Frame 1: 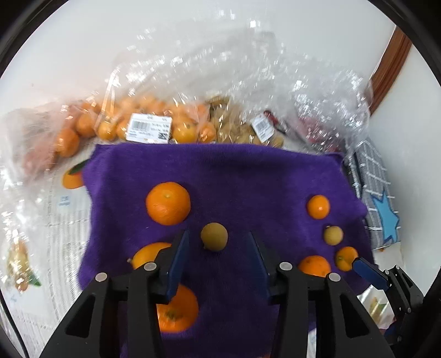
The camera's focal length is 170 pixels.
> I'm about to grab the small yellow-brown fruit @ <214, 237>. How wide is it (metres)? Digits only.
0.024
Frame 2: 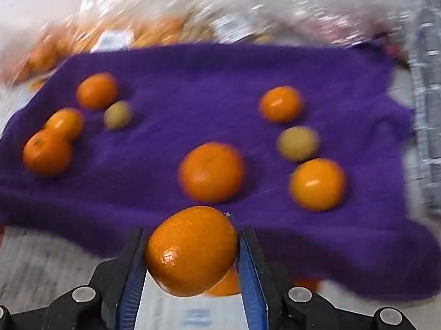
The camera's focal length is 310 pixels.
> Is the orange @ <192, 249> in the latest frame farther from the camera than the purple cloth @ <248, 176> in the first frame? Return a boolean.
False
